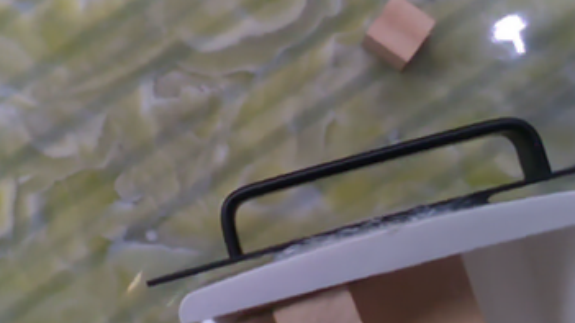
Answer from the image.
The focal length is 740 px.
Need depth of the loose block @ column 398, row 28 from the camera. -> approximately 442 millimeters
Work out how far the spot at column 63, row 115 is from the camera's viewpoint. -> approximately 467 millimeters
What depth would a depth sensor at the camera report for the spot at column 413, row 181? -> approximately 464 millimeters
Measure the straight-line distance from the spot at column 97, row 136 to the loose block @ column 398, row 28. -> approximately 198 millimeters
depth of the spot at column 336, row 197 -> approximately 463 millimeters
